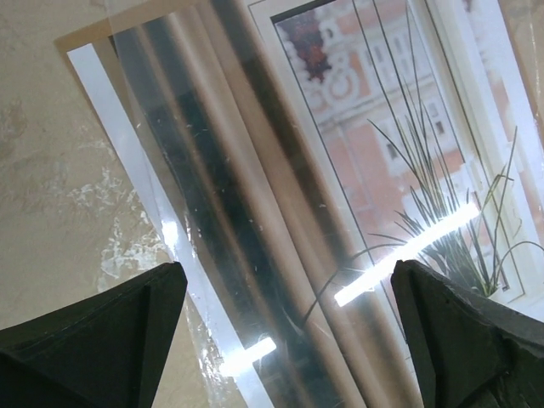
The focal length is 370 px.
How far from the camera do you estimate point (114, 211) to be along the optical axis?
25.7cm

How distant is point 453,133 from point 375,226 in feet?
0.31

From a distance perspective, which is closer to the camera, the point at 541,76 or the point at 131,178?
the point at 131,178

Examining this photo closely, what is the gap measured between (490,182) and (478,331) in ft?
0.79

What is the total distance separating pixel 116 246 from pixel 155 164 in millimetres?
62

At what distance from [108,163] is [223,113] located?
83 millimetres

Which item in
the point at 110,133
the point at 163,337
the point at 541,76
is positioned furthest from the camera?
the point at 541,76

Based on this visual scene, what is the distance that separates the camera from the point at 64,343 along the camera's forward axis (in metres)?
0.08

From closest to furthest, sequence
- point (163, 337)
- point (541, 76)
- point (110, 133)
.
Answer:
point (163, 337) < point (110, 133) < point (541, 76)

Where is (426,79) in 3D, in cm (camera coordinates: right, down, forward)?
(11.6, -9.3, 26.3)

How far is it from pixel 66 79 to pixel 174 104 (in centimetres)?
6.7

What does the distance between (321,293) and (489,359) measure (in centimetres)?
20.2

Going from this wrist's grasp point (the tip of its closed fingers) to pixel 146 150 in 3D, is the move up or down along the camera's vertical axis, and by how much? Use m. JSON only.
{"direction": "up", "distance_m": 0.062}

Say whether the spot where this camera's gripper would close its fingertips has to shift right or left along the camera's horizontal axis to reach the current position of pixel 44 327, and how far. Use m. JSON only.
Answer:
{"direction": "left", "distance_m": 0.058}

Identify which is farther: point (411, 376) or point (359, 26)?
point (411, 376)

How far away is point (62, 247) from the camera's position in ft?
0.84

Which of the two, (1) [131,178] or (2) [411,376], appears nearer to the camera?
(1) [131,178]

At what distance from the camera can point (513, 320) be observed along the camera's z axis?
0.08 metres

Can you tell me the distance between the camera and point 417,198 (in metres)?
0.27

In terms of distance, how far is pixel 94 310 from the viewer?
0.10m

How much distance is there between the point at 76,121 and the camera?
0.25 meters

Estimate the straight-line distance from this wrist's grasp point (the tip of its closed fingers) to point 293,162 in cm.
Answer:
12.6

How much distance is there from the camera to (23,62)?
0.24 metres

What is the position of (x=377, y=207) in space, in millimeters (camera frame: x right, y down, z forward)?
(80, 3, 269)

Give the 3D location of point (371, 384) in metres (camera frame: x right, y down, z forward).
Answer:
(0.080, 0.144, 0.282)

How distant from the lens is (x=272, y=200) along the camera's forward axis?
0.862 ft

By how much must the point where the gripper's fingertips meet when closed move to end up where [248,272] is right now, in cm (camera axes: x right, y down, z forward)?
(-2.4, 2.3, 11.9)
